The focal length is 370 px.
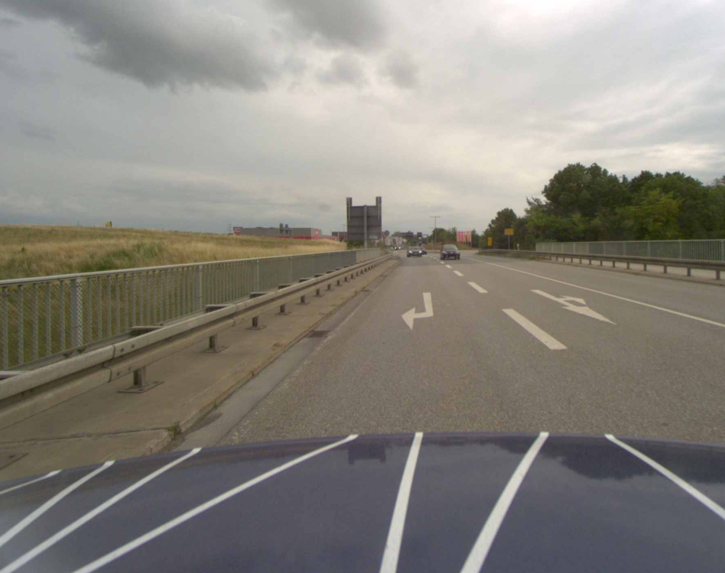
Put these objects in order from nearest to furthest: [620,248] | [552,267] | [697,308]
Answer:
1. [697,308]
2. [552,267]
3. [620,248]

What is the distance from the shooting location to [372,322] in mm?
8067

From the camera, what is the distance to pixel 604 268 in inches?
653

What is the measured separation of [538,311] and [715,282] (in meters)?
7.51

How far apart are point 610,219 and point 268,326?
41358 millimetres

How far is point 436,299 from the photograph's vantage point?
10244mm

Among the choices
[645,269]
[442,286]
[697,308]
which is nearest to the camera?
[697,308]

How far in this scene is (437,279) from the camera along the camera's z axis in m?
15.6

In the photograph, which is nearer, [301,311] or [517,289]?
[301,311]

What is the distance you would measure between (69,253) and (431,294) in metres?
44.8

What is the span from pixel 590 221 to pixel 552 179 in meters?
11.8

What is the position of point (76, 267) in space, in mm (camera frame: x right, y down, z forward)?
(-25072, -1939, 37725)

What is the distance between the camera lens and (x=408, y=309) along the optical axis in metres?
9.38

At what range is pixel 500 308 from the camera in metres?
8.46

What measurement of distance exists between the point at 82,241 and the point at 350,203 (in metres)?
30.9

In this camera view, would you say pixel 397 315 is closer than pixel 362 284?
Yes

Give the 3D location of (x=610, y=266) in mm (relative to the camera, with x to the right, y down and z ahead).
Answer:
(12738, -945, 17247)

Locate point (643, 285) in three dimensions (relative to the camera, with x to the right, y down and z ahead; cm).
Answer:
(911, 1, 1075)

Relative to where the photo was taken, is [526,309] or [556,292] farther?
[556,292]

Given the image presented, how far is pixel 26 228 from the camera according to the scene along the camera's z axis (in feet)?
194

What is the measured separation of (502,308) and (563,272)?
972 cm

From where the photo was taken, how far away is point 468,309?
27.7 feet

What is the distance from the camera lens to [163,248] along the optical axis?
42.3 meters
